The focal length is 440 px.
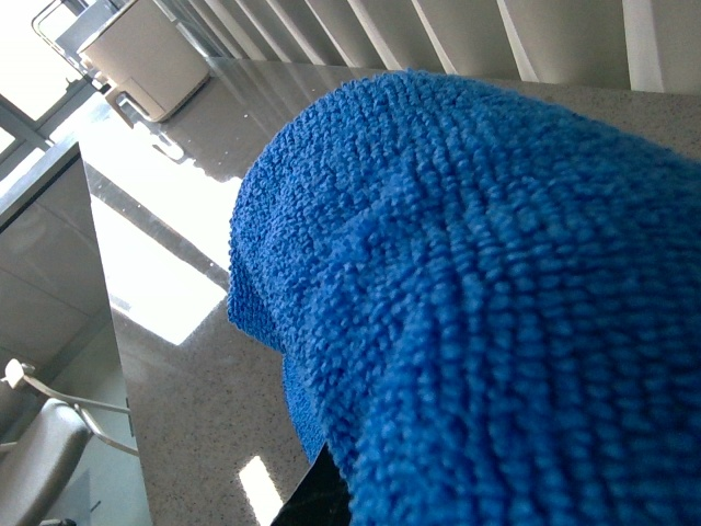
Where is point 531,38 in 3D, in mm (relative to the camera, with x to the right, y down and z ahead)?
(204, -259, 487)

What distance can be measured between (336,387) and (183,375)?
1.793 ft

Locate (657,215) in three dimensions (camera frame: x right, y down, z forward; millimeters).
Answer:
(47, -8, 67)

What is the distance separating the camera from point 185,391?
53.1 cm

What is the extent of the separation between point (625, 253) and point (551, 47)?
1.711 ft

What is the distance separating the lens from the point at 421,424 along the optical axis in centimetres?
5.7

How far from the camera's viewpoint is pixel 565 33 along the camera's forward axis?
46.3 centimetres

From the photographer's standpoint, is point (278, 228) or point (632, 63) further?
point (632, 63)

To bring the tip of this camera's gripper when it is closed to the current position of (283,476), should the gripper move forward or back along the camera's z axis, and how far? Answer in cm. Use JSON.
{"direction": "forward", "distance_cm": 28.4}

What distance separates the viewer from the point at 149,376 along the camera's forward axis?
597 mm

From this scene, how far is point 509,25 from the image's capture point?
49.2 cm

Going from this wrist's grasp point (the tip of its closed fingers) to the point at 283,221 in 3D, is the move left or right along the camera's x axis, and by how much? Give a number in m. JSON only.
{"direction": "left", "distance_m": 0.020}

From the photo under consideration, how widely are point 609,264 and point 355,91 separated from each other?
54 millimetres

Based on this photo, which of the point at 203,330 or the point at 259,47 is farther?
the point at 259,47

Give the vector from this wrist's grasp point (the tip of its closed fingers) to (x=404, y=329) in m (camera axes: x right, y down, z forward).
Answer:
(0.000, -0.014, -0.037)

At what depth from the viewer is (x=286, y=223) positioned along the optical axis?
0.256 ft

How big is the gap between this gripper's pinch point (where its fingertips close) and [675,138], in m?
0.416

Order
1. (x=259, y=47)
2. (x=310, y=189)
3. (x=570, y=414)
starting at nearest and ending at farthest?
(x=570, y=414), (x=310, y=189), (x=259, y=47)

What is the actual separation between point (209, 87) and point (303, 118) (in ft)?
4.902

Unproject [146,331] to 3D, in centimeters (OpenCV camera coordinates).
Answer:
(-31.9, 9.8, 67.6)

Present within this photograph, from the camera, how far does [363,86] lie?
0.085 meters

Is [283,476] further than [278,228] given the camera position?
Yes

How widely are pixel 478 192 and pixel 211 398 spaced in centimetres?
49.4

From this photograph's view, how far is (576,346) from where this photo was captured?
0.188 feet

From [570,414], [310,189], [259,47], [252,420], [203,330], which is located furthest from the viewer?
[259,47]

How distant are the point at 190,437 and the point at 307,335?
1.570ft

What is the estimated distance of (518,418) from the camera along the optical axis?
55 mm
